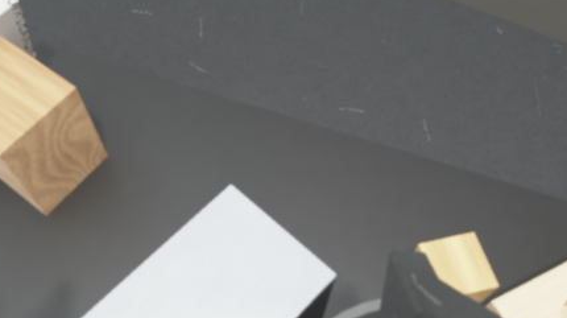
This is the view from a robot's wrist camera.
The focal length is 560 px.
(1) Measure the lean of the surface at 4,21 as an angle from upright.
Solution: 15 deg.
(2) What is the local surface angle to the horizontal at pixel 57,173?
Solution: 90 deg.
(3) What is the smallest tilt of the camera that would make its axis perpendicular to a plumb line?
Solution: 58 deg.
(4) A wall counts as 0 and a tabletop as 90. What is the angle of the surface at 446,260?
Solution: 90 deg.
